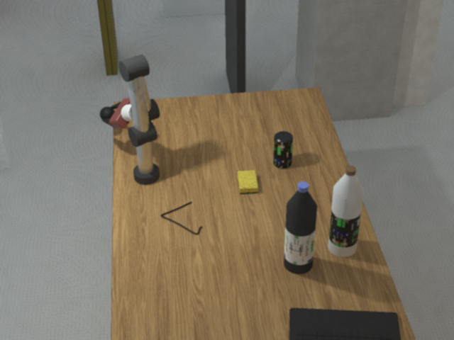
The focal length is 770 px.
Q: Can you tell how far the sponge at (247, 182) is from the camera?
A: 8.6 ft
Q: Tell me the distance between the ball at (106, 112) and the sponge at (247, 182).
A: 1.9 ft
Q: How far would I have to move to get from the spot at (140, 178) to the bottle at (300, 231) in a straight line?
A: 2.2 ft
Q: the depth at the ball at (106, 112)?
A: 9.2 ft
